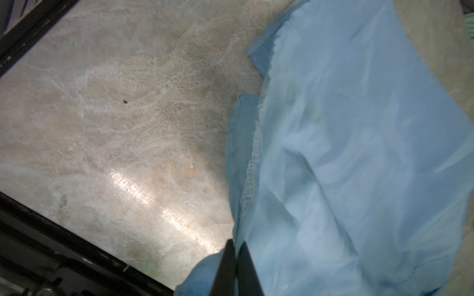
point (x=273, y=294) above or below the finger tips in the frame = below
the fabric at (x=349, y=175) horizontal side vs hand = right
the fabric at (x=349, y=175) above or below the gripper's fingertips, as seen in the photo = above
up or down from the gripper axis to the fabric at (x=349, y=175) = down
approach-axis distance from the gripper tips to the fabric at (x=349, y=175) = 16.4 cm
